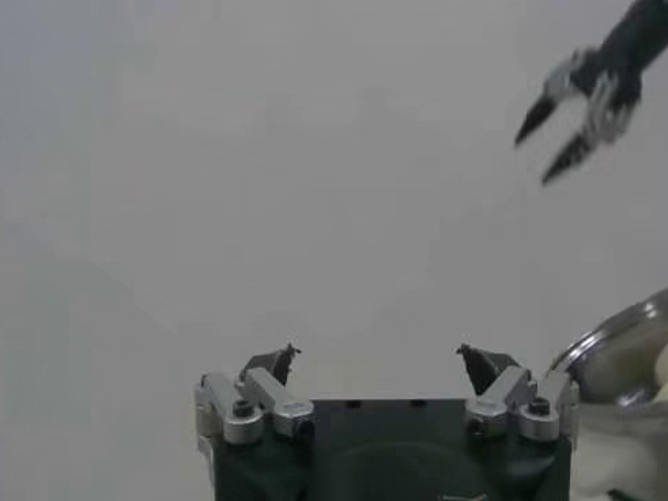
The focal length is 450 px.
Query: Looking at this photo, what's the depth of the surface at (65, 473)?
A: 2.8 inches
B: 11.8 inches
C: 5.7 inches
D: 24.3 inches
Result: D
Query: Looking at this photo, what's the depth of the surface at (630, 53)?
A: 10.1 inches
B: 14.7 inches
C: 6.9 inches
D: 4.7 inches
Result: B
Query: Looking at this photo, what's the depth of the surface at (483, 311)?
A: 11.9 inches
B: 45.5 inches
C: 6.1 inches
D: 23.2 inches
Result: D
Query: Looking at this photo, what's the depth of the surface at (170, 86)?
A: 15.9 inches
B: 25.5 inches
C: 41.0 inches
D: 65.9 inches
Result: B
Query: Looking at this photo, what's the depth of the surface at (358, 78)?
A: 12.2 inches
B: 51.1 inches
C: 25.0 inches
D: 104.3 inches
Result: C
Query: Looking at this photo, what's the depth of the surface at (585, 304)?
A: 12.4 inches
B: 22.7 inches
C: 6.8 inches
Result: B
